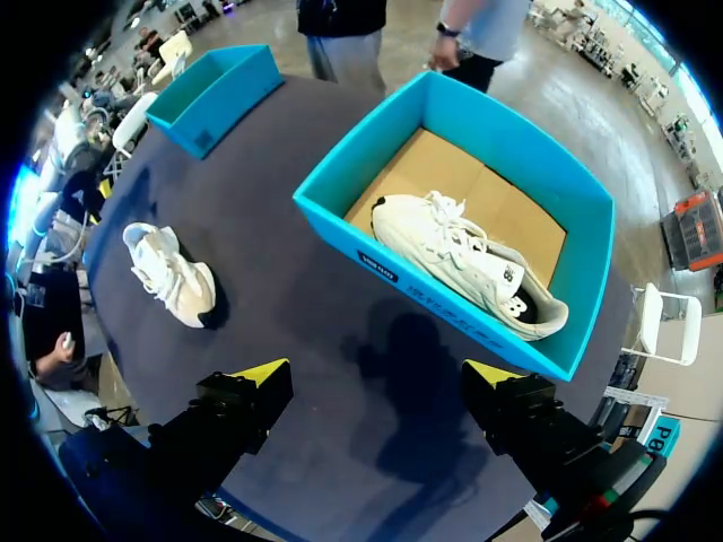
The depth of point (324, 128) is 15.9 inches.
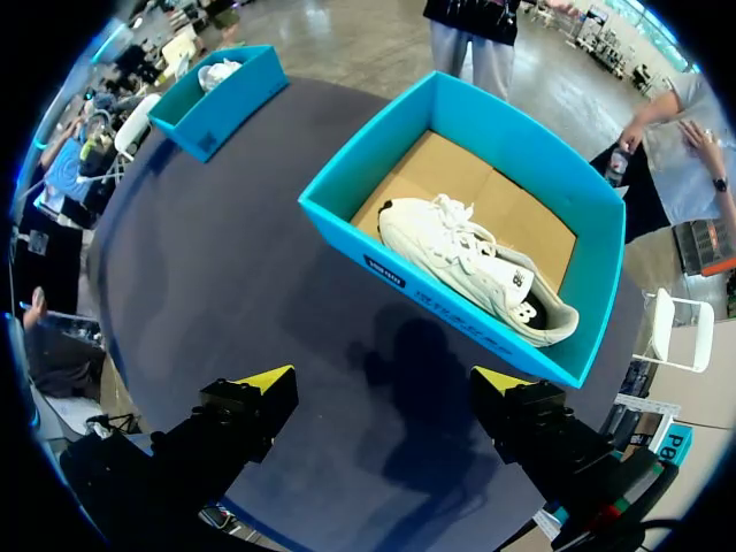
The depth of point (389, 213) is 11.9 inches.
